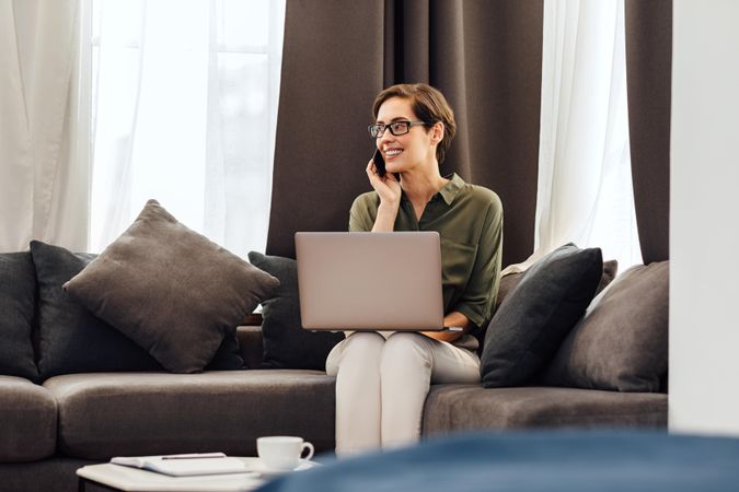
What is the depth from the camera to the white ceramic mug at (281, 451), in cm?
361.6
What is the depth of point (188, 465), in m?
3.689
